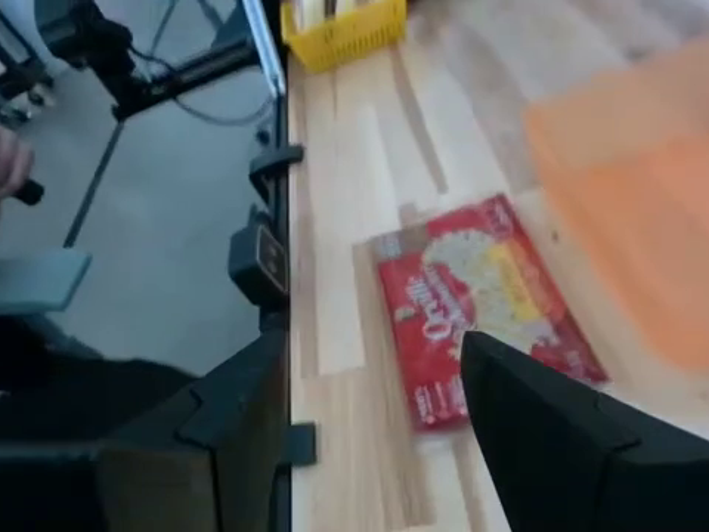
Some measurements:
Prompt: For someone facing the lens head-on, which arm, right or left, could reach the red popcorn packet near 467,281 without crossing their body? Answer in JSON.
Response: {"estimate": "left"}

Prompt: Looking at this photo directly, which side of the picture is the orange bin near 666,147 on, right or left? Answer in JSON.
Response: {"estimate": "right"}

